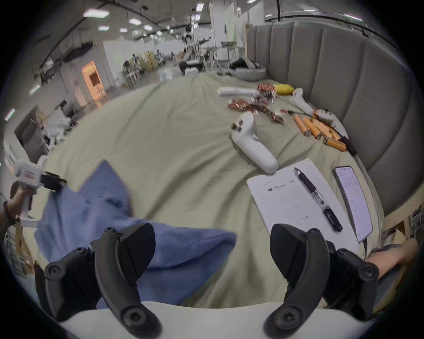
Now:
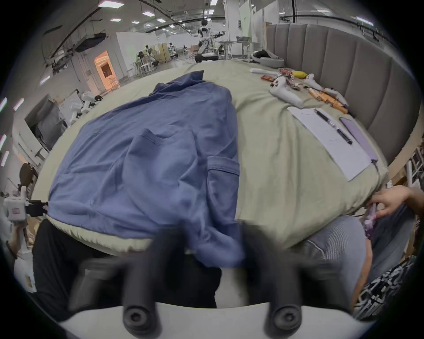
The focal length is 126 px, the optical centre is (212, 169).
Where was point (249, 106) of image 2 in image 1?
[184, 186]
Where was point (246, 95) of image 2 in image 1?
[190, 154]
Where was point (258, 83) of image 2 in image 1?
[222, 117]
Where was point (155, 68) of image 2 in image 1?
[141, 77]
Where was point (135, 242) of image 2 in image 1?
out of view
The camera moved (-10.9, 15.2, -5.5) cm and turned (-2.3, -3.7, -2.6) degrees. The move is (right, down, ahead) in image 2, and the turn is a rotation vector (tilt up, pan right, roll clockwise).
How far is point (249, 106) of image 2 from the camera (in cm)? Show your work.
Same point in image 1: (184, 186)
Lens distortion: too large to triangulate
Depth by eye ≈ 23.8 cm
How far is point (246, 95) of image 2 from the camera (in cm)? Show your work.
Same point in image 1: (190, 154)
Lens distortion: too large to triangulate
Depth by eye ≈ 27.5 cm
